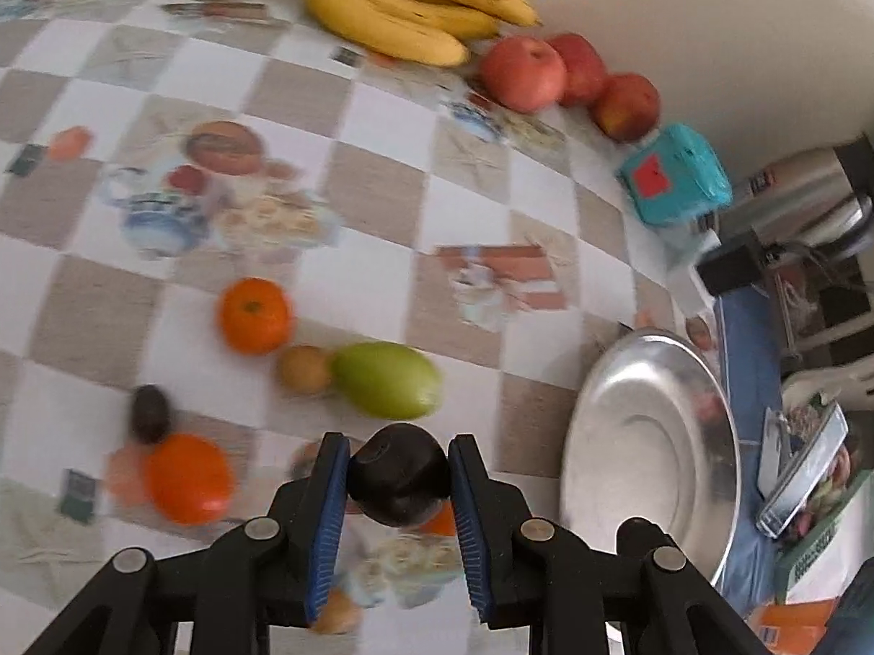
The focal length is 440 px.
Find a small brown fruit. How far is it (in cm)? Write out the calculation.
Position in the image: (305, 370)
Edges: (275, 370), (329, 370)
Apparent size = 329 - 275 = 54 px
Real size ≈ 2.6 cm
Distance from the camera = focal length * real size / apparent size = 440 * 2.6 / 54 = 21.2 cm
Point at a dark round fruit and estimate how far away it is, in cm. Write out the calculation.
Position in the image: (398, 487)
Edges: (365, 513), (436, 441)
Apparent size = sqrt((436 - 365)^2 + (513 - 441)^2) = 101 px
Real size ≈ 2.7 cm
Distance from the camera = focal length * real size / apparent size = 440 * 2.7 / 101 = 11.8 cm
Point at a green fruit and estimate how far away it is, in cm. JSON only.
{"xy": [386, 380], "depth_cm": 20.4}
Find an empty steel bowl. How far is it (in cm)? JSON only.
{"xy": [648, 457], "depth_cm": 29.9}
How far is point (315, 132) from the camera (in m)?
0.266
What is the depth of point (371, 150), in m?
0.277
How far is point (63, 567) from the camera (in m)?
0.148
